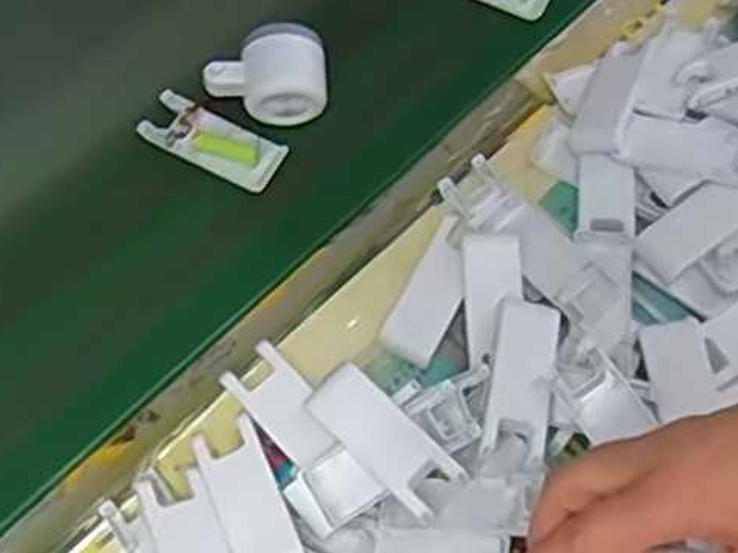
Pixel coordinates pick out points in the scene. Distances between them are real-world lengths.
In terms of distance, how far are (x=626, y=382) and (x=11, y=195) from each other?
20.80 inches

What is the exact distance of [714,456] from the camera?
305mm

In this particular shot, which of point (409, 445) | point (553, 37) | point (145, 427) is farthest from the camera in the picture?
point (553, 37)

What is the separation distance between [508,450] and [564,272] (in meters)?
0.121

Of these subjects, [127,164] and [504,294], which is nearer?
[504,294]

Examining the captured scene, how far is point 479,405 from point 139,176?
393 mm

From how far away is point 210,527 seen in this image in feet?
1.782

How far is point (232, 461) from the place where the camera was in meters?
0.558

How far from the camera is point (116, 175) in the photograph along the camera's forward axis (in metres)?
0.796

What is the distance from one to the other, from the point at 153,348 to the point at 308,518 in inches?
12.23

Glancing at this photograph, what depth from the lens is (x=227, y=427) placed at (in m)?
0.582

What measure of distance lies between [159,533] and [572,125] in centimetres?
38.0

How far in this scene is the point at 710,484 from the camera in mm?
301

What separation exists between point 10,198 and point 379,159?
1.016ft

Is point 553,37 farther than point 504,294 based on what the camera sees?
Yes

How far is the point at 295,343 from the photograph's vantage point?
59.7 cm

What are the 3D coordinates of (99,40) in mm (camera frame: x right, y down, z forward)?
(-226, -198, 775)

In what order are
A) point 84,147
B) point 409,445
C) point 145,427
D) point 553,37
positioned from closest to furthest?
point 409,445, point 145,427, point 553,37, point 84,147

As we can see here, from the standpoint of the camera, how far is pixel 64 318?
79.5 cm

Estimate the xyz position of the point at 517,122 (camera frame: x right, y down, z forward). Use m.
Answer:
(0.108, -0.111, 0.649)

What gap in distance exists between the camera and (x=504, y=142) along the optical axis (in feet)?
2.118

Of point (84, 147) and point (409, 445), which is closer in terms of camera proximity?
point (409, 445)

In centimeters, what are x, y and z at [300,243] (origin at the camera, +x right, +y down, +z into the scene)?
(-6.0, -2.9, 80.3)
